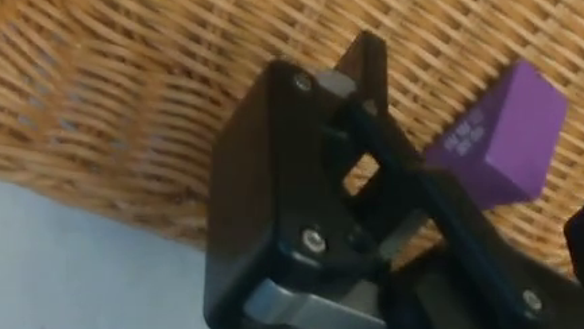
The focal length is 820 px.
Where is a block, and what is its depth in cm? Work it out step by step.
Location: (505, 136)
Edge pixels: (472, 105), (546, 179)
Size in the image = √((546 − 472)² + (179 − 105)²) = 105 px
True size ≈ 3.7 cm
Depth = focal length × true size / size in the image = 820 × 3.7 / 105 = 28.9 cm
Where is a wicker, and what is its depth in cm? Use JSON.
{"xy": [132, 76], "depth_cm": 25.6}
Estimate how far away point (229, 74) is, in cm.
27.0
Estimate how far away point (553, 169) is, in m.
0.322
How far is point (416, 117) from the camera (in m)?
0.295
